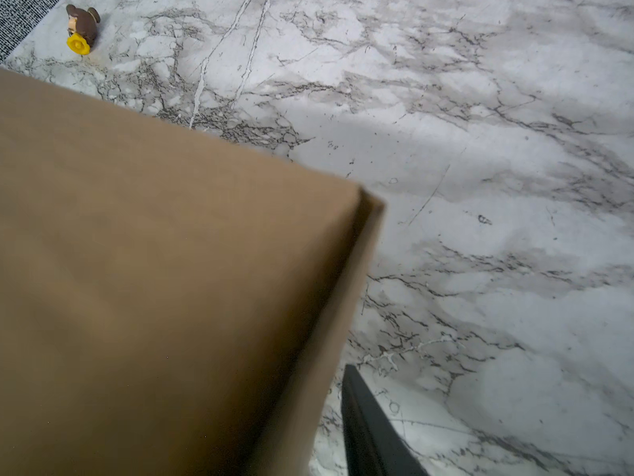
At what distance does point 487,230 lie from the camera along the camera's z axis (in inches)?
7.37

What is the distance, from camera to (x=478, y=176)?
198 mm

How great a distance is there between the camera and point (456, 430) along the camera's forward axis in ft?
0.52

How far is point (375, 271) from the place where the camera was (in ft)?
0.62

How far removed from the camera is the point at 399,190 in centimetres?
20.5

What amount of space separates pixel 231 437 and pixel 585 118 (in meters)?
0.28

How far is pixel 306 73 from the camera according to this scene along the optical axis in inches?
9.95

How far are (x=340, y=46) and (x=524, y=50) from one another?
15.1 cm

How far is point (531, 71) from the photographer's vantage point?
216 mm

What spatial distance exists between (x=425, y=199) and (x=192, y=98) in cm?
24.8

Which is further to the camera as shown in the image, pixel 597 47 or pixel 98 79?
pixel 98 79

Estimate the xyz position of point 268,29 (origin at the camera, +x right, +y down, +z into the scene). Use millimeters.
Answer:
(-54, -213, 280)

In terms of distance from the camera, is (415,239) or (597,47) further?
(597,47)

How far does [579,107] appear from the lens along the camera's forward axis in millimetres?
202

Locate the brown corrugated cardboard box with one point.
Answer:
(134, 268)

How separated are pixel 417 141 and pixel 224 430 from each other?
0.702 ft

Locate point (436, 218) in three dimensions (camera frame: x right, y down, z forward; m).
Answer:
(0.083, -0.013, 0.194)

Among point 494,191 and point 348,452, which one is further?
point 494,191
